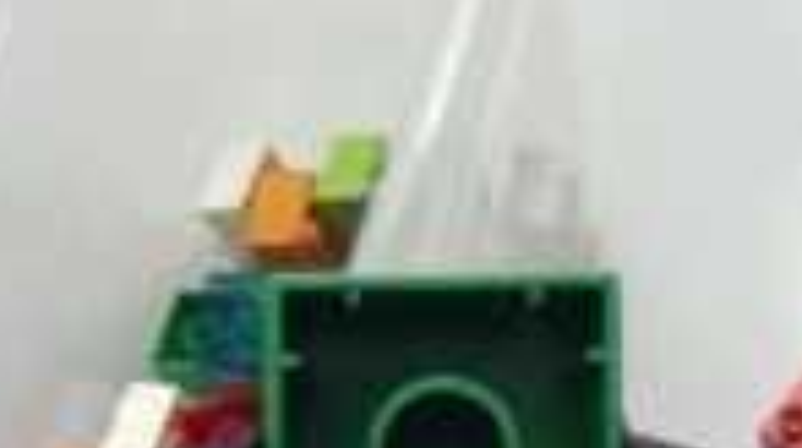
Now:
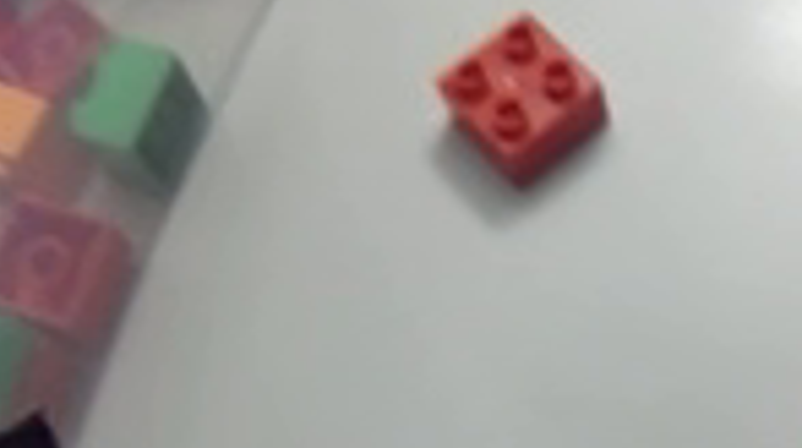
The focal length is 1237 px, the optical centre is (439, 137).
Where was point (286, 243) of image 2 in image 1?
out of view
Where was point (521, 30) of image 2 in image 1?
out of view
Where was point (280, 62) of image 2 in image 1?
hidden
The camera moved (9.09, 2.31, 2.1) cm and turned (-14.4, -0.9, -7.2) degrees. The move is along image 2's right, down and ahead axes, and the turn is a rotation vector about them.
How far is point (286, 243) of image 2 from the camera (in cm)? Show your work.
In image 1: out of view, so can't triangulate
Depth ≈ 33.2 cm
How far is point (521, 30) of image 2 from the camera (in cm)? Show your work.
In image 1: out of view, so can't triangulate
Depth ≈ 32.1 cm
